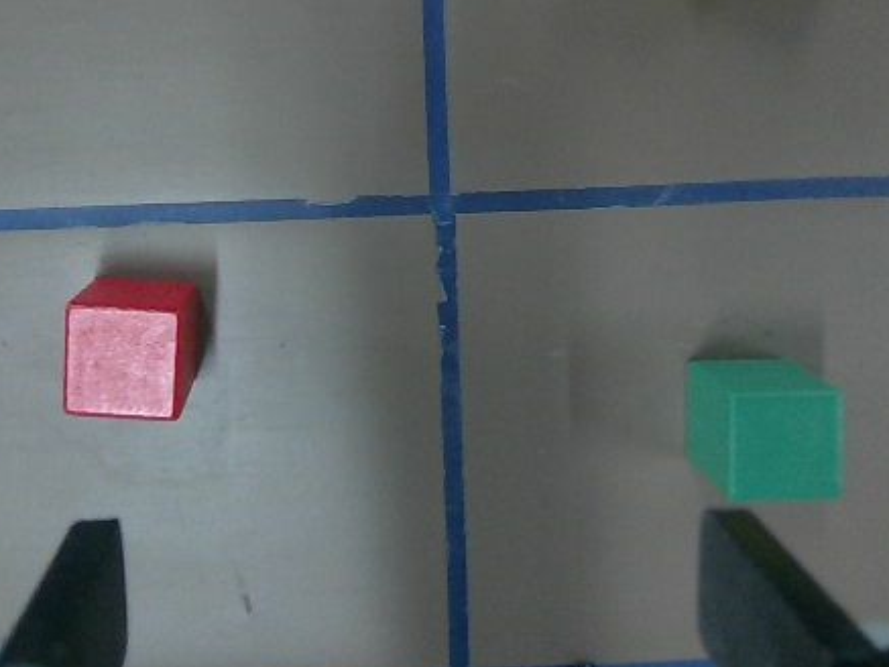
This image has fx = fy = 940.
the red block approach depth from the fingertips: 0.231 metres
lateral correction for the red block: Left 0.098 metres
